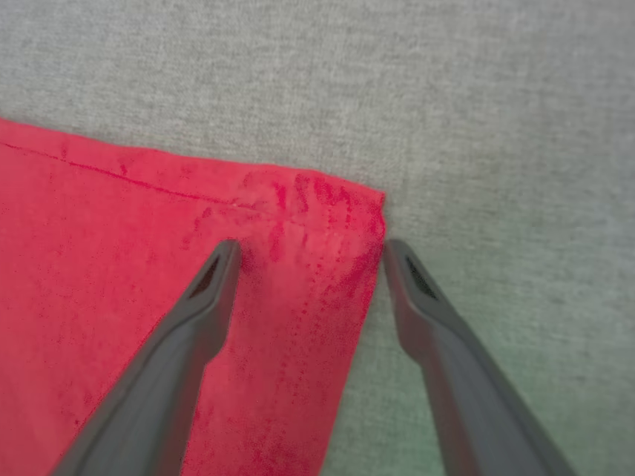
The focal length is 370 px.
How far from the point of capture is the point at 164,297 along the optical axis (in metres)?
0.12

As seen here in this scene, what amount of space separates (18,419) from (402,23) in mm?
187

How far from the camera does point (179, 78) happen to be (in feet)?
0.40

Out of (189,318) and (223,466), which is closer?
(189,318)

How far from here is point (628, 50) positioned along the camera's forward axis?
0.10 m

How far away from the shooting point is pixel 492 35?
111 mm

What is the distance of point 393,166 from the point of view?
0.11m

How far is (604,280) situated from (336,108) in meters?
0.09

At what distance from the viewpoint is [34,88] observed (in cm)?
13.3

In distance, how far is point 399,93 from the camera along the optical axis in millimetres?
112

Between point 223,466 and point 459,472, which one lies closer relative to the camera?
point 459,472

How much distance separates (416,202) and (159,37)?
109 mm

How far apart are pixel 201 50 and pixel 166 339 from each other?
0.10 m

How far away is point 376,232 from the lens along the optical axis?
0.11 metres

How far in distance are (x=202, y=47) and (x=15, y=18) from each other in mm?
91

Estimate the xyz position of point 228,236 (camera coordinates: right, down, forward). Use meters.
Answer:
(-0.028, -0.001, 0.114)

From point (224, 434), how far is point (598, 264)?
119 mm

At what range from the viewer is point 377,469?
0.341 feet

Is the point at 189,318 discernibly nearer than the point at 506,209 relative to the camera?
Yes

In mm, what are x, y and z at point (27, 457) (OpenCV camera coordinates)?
(-99, 76, 119)

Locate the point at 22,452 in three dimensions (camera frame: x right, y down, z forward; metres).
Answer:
(-0.102, 0.075, 0.119)
